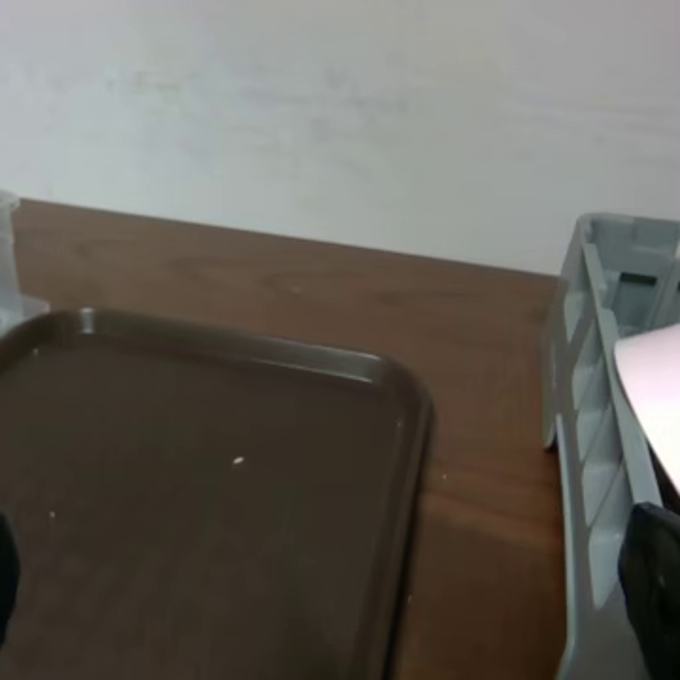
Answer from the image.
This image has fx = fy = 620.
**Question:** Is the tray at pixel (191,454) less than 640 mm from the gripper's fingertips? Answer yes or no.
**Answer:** Yes.

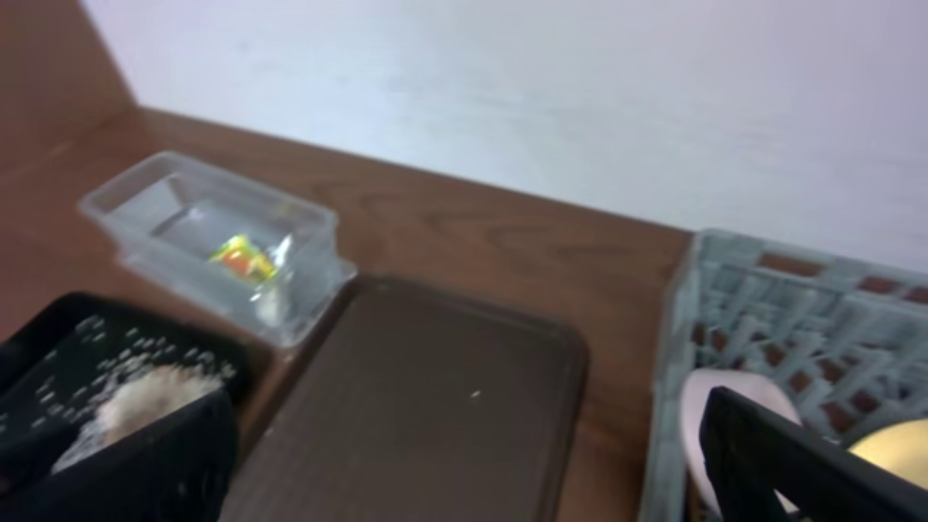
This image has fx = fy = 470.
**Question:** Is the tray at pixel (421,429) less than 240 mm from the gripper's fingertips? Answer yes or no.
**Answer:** No.

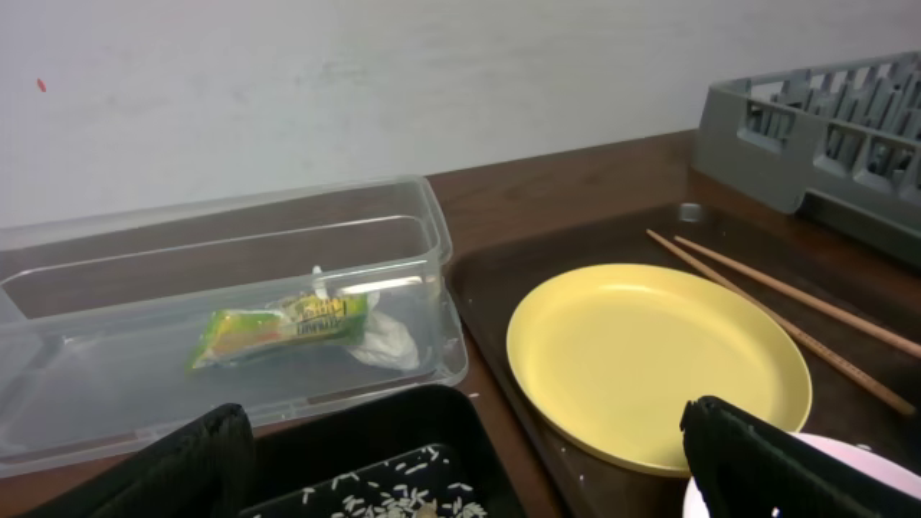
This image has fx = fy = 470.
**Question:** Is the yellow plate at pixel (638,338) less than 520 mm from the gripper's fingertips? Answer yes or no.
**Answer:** Yes.

